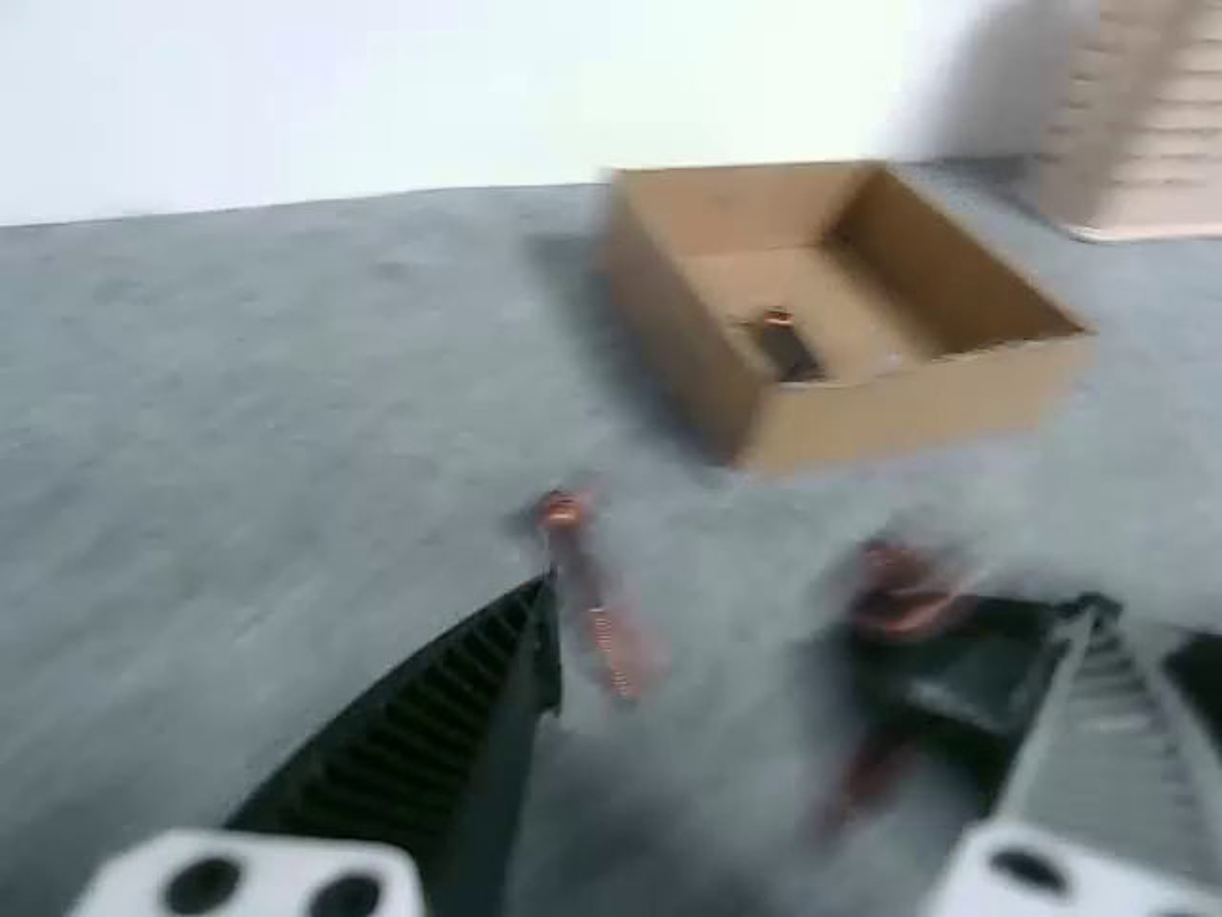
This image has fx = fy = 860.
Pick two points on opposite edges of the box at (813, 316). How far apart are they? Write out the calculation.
True size ≈ 18.2 cm
Endpoints: (631, 324), (1056, 306)
Size in the image = sqrt((1056 - 631)^2 + (324 - 306)^2) = 425 px
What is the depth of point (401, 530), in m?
0.27
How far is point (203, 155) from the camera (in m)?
0.42
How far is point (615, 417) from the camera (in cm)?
31.6
